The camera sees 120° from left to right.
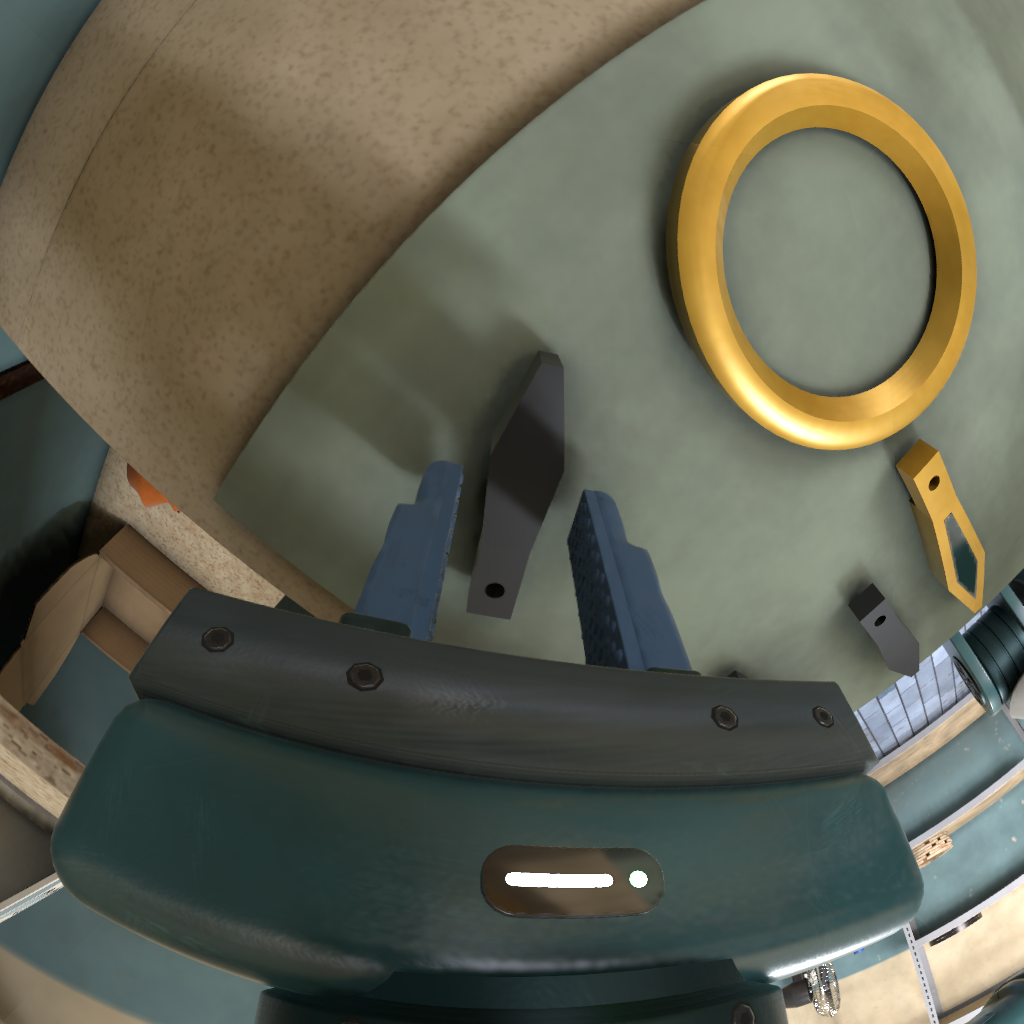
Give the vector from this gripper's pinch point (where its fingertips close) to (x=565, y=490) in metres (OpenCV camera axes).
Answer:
(0.017, -0.005, 0.013)

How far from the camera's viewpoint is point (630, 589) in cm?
10.7

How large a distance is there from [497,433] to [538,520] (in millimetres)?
30

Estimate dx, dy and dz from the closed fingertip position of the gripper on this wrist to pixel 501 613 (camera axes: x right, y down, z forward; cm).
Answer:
(-0.5, 3.8, 1.7)

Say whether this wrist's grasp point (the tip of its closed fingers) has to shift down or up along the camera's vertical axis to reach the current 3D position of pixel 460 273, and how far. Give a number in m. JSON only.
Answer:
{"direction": "up", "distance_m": 0.067}

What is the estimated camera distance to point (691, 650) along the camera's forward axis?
0.21m

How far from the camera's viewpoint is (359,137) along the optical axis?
4.59 inches

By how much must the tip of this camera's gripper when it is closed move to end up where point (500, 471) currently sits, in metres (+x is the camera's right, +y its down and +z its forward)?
(-0.005, -0.009, -0.010)

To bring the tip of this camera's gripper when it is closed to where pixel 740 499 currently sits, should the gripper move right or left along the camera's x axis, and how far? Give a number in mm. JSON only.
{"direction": "right", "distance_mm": 83}

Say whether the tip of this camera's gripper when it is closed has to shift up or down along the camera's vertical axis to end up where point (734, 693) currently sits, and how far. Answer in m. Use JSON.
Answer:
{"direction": "down", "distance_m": 0.031}

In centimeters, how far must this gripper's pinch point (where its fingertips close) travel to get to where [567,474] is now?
2.2

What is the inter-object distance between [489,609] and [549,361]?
8.7 cm

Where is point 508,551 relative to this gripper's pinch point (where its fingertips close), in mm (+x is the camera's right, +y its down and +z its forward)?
(-3, 15, 4)

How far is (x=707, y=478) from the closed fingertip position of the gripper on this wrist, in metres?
0.07

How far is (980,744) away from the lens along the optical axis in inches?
66.56

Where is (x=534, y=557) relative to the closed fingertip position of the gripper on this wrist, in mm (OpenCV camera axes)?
(7, 19, 27)

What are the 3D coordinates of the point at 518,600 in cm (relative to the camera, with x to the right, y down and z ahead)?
(0.3, 3.5, 19.0)

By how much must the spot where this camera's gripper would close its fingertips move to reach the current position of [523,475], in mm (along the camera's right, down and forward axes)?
(2, -8, -9)

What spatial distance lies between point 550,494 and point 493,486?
0.02m

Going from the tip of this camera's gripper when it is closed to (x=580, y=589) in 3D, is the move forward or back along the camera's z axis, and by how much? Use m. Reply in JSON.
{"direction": "back", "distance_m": 0.022}
